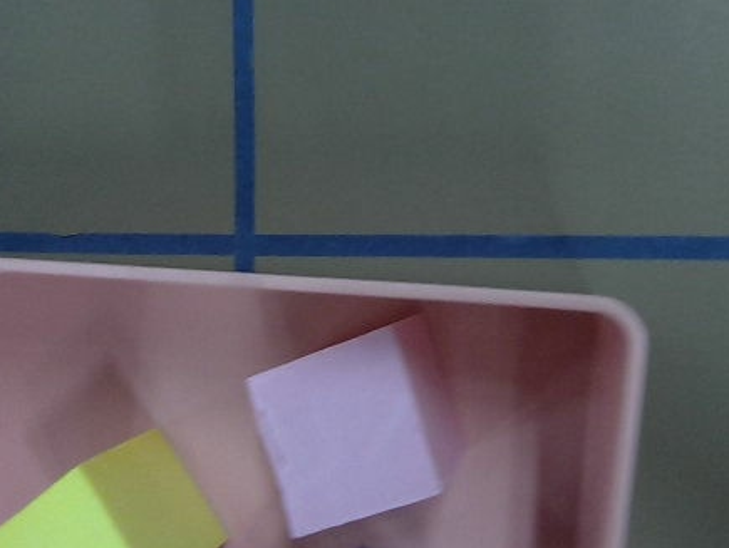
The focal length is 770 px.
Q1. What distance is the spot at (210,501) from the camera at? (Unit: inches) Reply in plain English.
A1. The estimated depth of the spot at (210,501) from the camera is 14.8 in.

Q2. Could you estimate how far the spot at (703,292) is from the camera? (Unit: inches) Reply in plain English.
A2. The spot at (703,292) lies at roughly 12.2 in from the camera.

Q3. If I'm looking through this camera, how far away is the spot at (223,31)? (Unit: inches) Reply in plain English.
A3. The camera depth at the spot at (223,31) is 14.2 in.

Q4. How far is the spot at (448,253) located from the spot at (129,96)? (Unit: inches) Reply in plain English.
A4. The spot at (448,253) and the spot at (129,96) are 6.7 in apart.

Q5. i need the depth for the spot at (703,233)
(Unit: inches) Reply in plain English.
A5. The photo places the spot at (703,233) at a depth of 12.2 in.

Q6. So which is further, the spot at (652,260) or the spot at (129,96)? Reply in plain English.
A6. Between the spot at (129,96) and the spot at (652,260), the one that lies farther from the camera is the spot at (129,96).

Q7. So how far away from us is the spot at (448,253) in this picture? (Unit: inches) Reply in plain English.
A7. The z-distance from the camera to the spot at (448,253) is 13.3 in.

